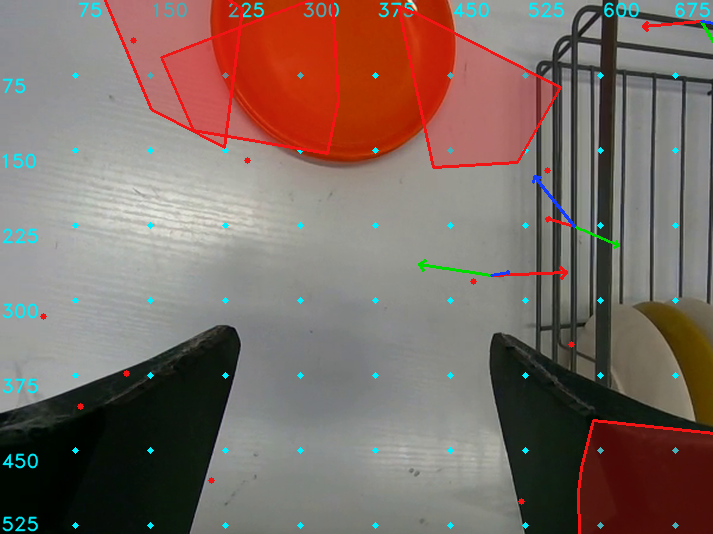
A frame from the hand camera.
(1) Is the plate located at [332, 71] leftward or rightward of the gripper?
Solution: Confirmed: left.
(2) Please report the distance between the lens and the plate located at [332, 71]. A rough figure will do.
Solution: It's about 299 mm away.
